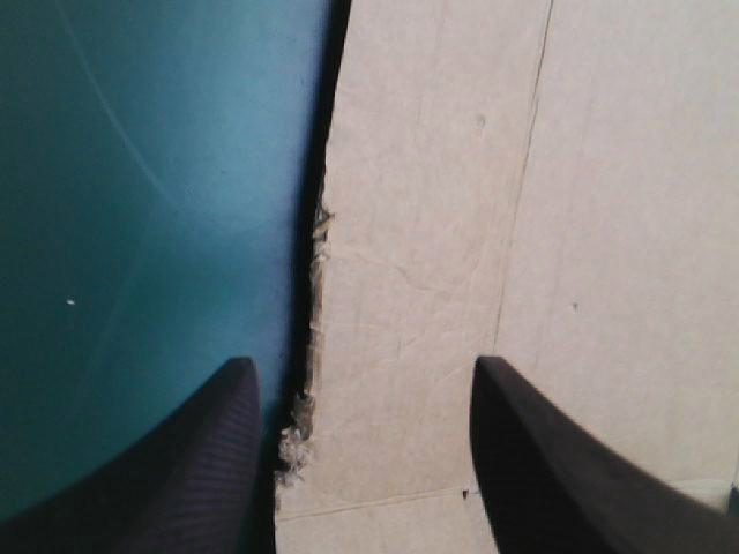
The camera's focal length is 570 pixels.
Q: Compare the depth of point (452, 498) and point (202, 481). Which is farther?
A: point (452, 498)
Q: Tell me: point (525, 169) or point (56, 368), which is nearer the camera?
A: point (56, 368)
Q: depth of point (702, 268)
Measure in meters. Round it.
A: 0.30
